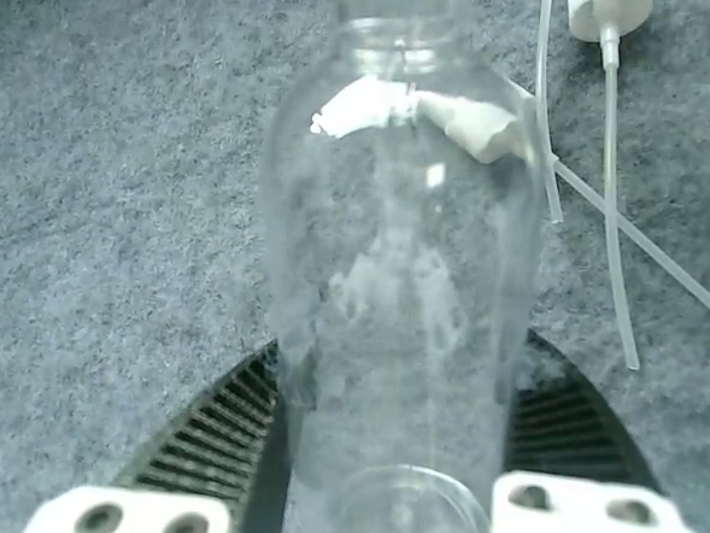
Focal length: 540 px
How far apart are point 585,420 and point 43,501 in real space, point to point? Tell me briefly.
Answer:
approx 19 cm
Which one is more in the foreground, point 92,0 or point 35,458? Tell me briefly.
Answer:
Looks like point 35,458.
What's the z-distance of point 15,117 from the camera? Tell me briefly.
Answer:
24 cm.
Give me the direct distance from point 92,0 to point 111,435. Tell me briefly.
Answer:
Close to 19 cm.
